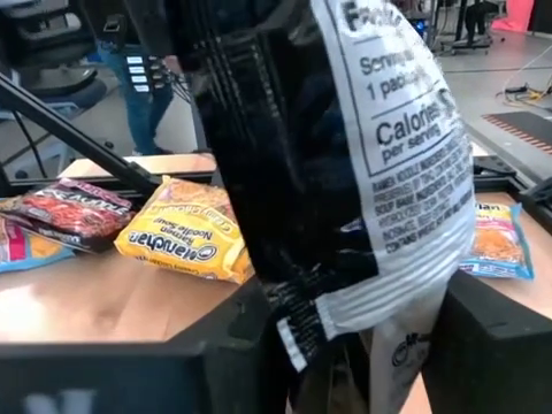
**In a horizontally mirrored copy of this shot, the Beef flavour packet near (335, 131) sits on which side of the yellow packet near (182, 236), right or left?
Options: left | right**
left

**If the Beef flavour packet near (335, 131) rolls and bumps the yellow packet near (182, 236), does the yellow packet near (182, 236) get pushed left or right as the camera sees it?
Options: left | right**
left

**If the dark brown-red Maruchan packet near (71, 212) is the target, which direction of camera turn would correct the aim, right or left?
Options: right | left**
left

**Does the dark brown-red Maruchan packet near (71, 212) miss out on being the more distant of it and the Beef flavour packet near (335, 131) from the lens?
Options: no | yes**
no

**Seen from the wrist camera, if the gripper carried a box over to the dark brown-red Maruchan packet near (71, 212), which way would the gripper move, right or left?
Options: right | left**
left

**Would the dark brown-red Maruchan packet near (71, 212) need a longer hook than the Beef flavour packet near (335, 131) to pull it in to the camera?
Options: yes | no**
yes

